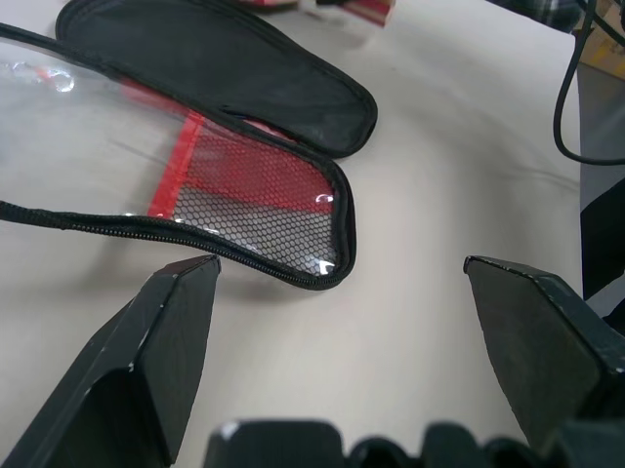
How far does pixel [288, 254] sit from pixel [376, 58]? (Unit: millimetres) Return JSON.
=> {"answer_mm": 255}
How far from the camera would you say pixel [580, 190] is? (Unit: millimetres) Return JSON.
=> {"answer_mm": 317}
Which of pixel [288, 254] or pixel [504, 185] is the shorter distance from the camera? Return JSON.
=> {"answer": "pixel [288, 254]"}
Is it the case that pixel [376, 58] is closer to the camera than pixel [528, 213]? Return JSON.
=> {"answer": false}
Compute the norm of the vector from pixel [575, 324] to pixel [418, 136]. (Unit: millimetres) Return JSON.
=> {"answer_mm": 271}
How far is pixel [575, 324] from me, looking through this camera? (Unit: millimetres) Return JSON.
=> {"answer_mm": 64}
